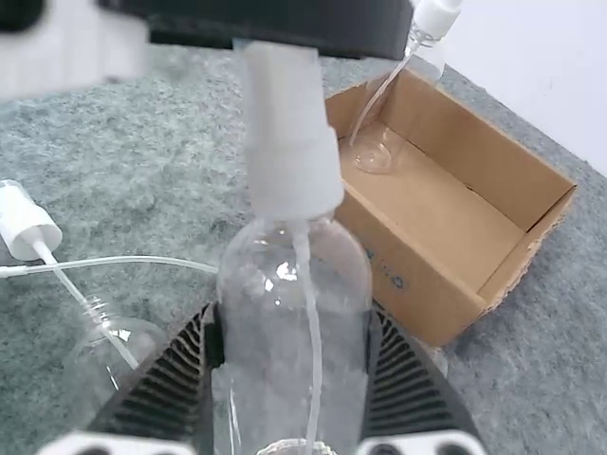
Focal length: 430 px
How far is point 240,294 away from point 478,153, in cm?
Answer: 31.7 cm
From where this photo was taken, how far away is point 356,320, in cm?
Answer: 11.6 cm
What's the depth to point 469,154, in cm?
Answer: 37.8 cm
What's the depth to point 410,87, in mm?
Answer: 365 mm
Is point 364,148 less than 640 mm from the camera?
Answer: Yes
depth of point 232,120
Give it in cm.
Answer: 37.0 cm
